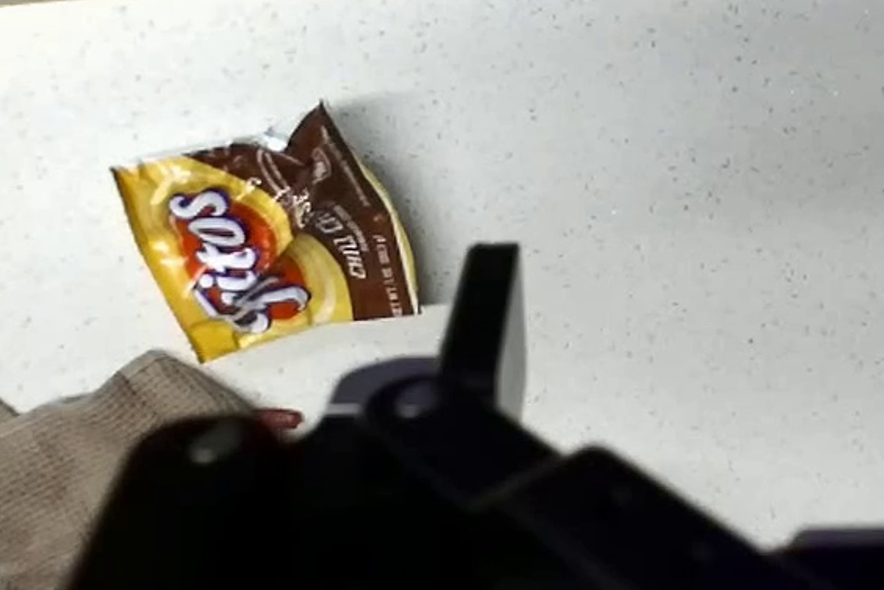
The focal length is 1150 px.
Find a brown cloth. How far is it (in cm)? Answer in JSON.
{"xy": [3, 470], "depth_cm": 57.3}
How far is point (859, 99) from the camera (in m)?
0.56
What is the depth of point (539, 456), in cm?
10.6
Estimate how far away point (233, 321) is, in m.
0.56
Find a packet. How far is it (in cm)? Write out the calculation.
Location: (268, 232)
Endpoints: (152, 275), (390, 202)
Size in pixels = sqrt((390 - 152)^2 + (275 - 202)^2) = 249 px
Real size ≈ 11.9 cm
Distance = focal length * real size / size in pixels = 1150 * 11.9 / 249 = 55.0 cm
